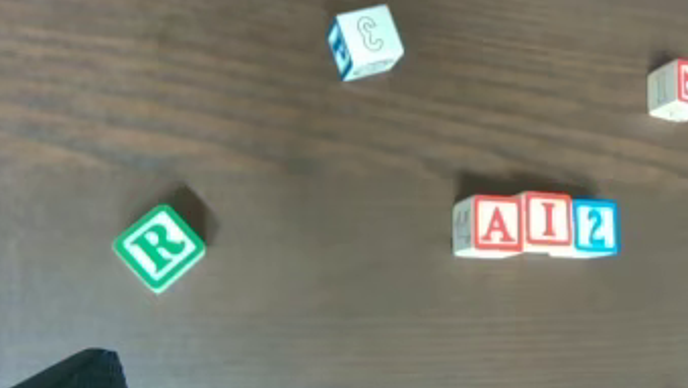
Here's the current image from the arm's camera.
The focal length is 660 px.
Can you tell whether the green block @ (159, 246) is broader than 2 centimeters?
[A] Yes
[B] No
[A]
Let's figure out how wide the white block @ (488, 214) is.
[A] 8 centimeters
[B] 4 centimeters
[B]
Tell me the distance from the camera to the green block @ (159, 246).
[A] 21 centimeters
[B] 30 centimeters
[B]
